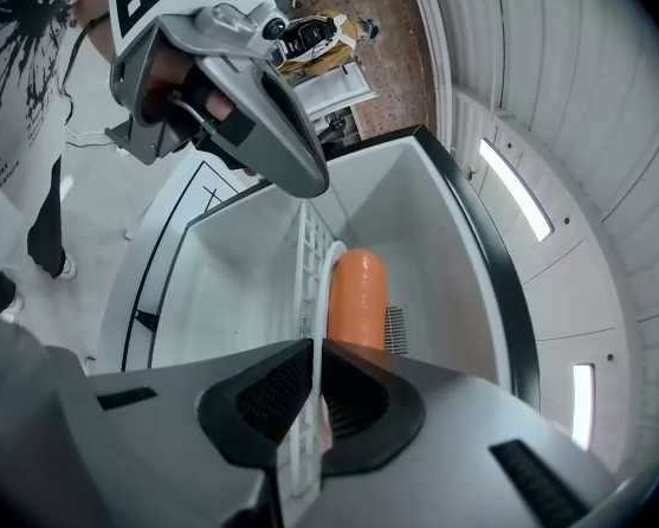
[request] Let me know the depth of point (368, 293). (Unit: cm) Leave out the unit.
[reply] 12.7
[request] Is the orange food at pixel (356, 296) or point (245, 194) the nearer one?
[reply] orange food at pixel (356, 296)
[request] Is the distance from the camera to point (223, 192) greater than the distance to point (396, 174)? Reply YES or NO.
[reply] YES
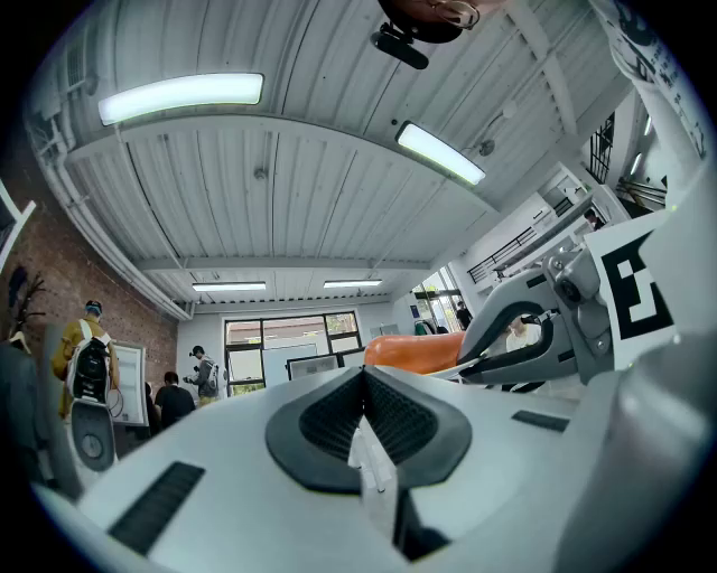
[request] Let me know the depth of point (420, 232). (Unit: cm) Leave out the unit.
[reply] 284.0
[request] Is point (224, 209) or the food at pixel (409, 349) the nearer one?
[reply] food at pixel (409, 349)
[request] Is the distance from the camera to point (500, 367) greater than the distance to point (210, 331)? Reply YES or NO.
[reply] NO
